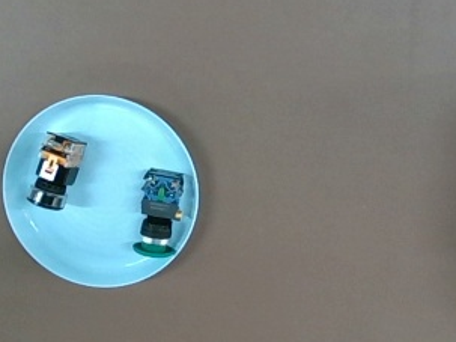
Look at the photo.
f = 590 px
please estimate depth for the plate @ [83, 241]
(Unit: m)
0.566
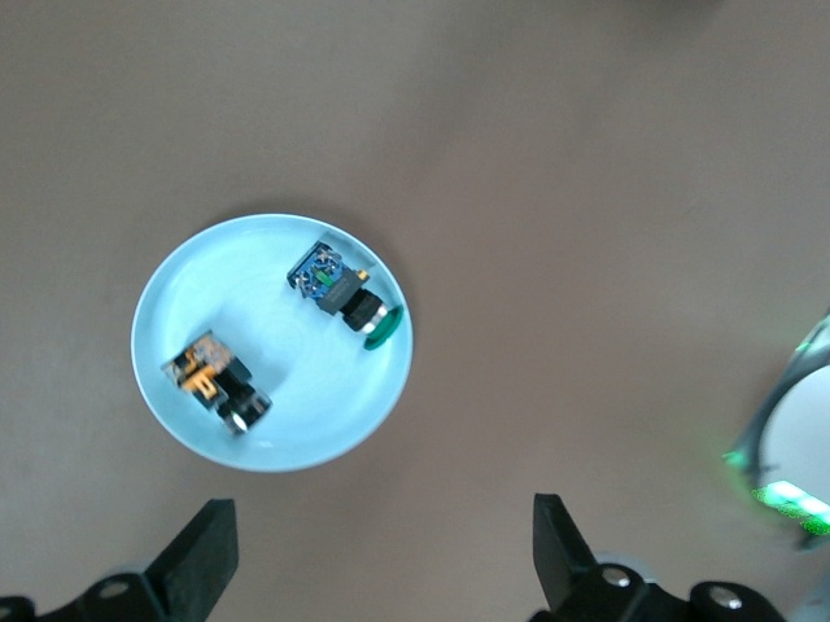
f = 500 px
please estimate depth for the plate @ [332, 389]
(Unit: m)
0.376
